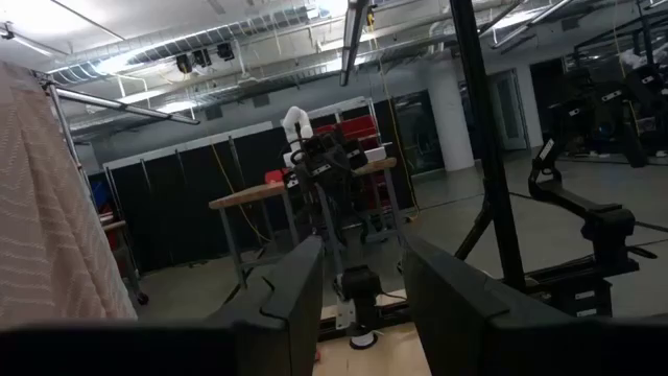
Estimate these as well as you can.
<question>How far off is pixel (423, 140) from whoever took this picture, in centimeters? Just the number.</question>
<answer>567.6</answer>
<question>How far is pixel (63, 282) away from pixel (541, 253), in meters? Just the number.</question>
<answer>3.083</answer>
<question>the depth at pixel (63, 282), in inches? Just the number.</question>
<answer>44.5</answer>
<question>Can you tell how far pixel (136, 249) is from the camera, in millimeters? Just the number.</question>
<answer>5038</answer>
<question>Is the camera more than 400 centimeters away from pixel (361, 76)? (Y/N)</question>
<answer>Y.</answer>
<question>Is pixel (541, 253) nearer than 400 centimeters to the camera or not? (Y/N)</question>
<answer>Y.</answer>
